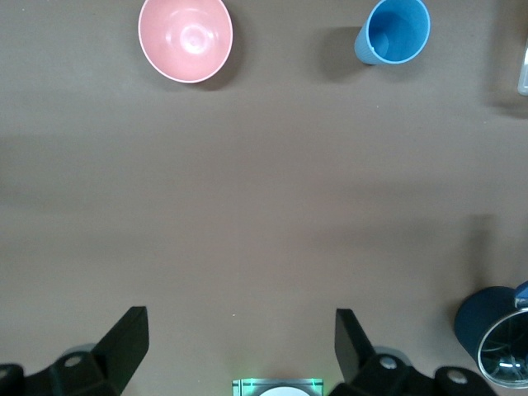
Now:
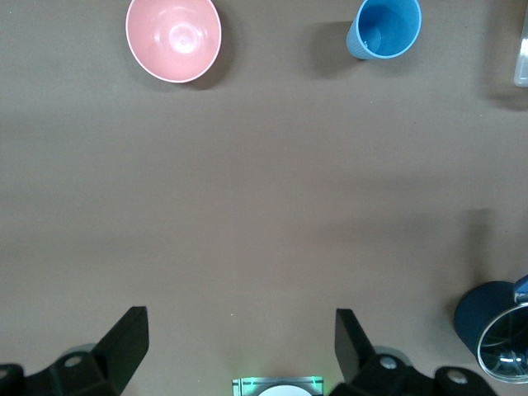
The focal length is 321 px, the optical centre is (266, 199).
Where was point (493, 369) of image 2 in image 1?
[493, 373]
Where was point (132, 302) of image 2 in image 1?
[132, 302]
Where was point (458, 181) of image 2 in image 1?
[461, 187]
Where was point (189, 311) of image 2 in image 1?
[191, 311]
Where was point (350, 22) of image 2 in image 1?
[359, 28]
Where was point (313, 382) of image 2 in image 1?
[313, 384]
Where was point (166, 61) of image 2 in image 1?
[176, 61]
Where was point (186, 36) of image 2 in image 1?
[196, 37]
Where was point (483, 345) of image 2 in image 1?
[484, 350]
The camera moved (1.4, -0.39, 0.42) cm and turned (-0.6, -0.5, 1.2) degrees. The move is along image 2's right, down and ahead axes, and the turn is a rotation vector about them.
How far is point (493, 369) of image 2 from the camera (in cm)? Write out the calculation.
Same point in image 1: (493, 373)
Lens distortion: small
With the camera's turn undone = (493, 373) rotated by (0.6, 0.5, -1.2) degrees = (500, 365)
Shift in x = 500 - 493 = 7 px, too small to triangulate
Estimated depth ≈ 60.4 cm
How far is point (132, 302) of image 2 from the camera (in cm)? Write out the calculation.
Same point in image 1: (132, 302)
Lens distortion: small
With the camera's turn undone = (132, 302) rotated by (0.6, 0.5, -1.2) degrees = (138, 301)
Shift in x = 138 - 132 = 6 px, too small to triangulate
Estimated depth ≈ 62.7 cm
